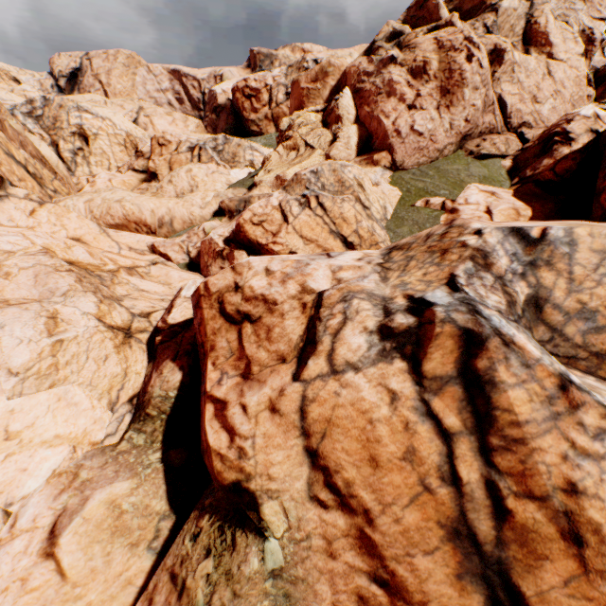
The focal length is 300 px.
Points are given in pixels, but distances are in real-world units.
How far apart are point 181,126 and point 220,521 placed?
70.9 metres

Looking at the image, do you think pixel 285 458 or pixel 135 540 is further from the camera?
pixel 135 540

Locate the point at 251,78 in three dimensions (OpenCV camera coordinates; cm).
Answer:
(-1130, -4926, 6638)

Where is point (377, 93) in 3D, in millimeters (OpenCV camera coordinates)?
(3959, -11172, 16141)

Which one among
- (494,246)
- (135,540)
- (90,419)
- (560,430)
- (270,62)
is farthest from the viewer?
(270,62)

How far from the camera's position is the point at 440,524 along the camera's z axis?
172 inches

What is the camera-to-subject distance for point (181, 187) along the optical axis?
17547 millimetres

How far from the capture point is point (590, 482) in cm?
392

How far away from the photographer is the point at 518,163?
14172 millimetres

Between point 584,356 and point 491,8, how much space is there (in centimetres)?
2081

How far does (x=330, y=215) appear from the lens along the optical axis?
11672 millimetres

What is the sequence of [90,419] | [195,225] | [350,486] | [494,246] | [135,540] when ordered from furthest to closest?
[195,225]
[90,419]
[135,540]
[494,246]
[350,486]

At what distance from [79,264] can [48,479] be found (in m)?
6.77

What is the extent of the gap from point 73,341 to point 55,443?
2.42 metres

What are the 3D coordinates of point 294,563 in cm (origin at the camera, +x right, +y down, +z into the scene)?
(-15, 425, 494)

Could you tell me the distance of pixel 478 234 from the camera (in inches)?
232

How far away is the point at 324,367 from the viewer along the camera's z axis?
5.31m

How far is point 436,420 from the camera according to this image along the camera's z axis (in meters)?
4.60

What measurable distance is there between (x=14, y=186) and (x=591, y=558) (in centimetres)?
1934

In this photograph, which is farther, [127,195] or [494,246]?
[127,195]

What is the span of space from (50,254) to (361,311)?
9920 millimetres

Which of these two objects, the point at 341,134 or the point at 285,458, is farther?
the point at 341,134

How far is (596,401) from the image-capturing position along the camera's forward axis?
4.07 m
